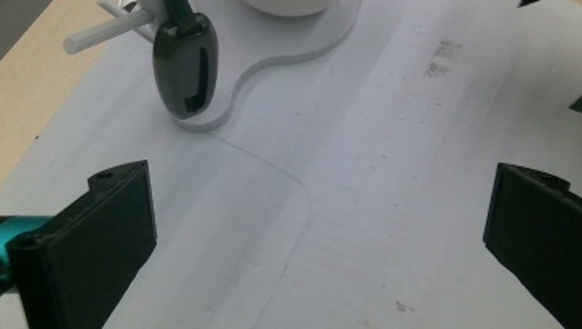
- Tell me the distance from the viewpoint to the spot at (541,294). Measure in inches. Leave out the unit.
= 3.2
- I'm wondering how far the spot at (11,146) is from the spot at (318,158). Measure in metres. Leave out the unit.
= 0.266
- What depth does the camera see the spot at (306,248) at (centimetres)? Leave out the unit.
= 29.3
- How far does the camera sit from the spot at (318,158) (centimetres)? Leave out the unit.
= 31.2
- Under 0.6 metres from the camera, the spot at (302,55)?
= Yes.
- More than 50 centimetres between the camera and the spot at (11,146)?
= No.
